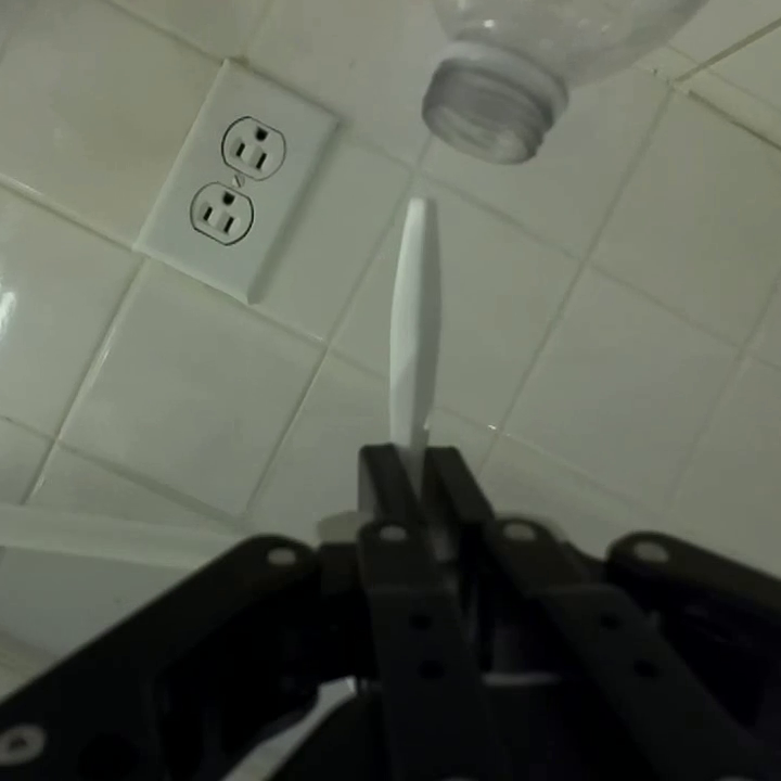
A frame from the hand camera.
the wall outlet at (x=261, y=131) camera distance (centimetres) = 42.6
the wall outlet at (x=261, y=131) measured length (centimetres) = 11.0
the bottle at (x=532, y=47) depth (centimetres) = 14.9
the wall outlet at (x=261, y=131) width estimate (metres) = 0.067
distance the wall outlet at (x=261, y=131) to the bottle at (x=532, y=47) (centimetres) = 29.2
